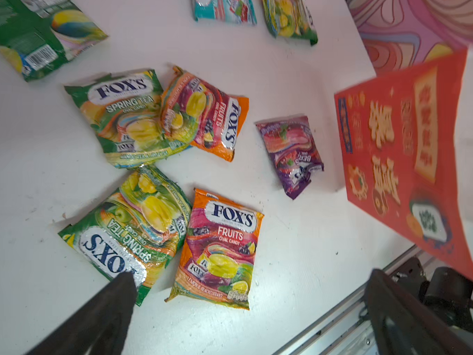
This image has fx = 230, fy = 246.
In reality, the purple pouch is 10 cm wide.
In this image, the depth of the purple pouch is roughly 45 cm.
